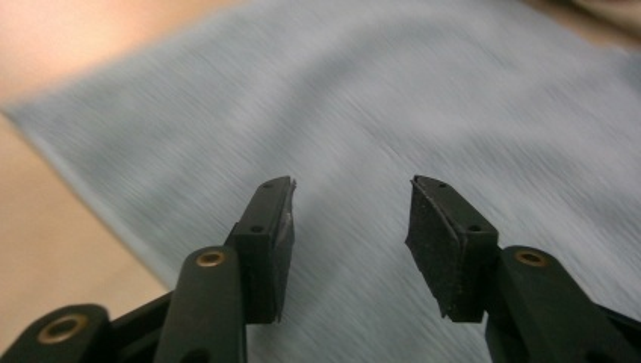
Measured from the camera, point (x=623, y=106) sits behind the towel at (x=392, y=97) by 3 cm.
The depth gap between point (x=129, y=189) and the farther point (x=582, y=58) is 13 cm.
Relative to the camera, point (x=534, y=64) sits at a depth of 25 cm.
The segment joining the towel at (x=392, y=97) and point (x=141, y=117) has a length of 14 cm.
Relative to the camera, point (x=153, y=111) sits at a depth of 17 cm.
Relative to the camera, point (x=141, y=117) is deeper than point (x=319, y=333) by 3 cm.
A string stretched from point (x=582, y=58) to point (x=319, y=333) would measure 30 cm.
